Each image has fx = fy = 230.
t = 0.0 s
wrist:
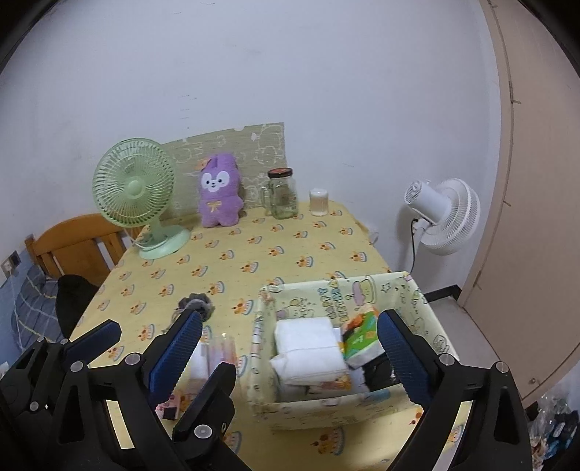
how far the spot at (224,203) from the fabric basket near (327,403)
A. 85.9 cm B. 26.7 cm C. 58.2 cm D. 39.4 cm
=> C.
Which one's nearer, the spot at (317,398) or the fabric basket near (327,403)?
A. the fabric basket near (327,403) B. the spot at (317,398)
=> A.
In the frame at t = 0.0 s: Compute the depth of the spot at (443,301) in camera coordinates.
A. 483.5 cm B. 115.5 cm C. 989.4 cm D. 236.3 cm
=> B.
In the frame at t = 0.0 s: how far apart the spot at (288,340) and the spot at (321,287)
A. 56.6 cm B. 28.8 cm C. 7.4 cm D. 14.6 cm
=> C.
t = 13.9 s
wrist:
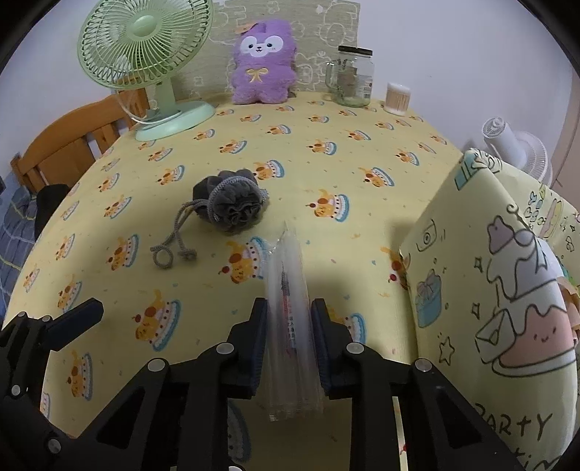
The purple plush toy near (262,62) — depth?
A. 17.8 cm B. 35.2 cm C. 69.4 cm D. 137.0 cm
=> B.
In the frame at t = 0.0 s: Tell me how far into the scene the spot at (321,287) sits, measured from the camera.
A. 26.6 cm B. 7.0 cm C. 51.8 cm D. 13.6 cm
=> A.
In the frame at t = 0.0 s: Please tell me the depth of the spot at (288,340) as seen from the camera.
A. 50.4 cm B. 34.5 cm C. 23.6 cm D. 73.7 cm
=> C.
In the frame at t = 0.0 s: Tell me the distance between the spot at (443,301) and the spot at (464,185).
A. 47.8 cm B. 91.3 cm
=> B.
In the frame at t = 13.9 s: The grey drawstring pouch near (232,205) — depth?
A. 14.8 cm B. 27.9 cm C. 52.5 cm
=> A.
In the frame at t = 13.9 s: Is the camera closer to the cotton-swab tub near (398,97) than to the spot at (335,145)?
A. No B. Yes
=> A.
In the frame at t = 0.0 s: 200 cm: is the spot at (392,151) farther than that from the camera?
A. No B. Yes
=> A.
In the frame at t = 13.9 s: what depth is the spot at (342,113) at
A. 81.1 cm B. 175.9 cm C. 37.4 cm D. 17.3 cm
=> C.
